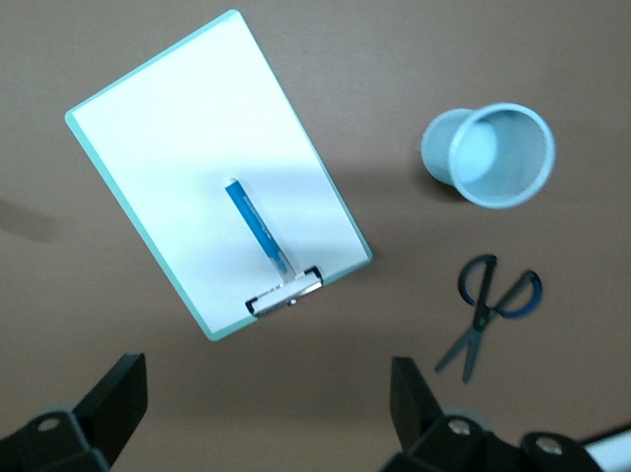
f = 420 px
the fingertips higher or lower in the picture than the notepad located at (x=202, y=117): lower
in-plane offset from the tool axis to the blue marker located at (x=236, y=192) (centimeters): left by 5.5; up by 5.1
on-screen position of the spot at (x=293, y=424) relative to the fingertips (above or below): below
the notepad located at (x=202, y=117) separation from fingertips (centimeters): 34.3
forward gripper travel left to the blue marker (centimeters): 29.5
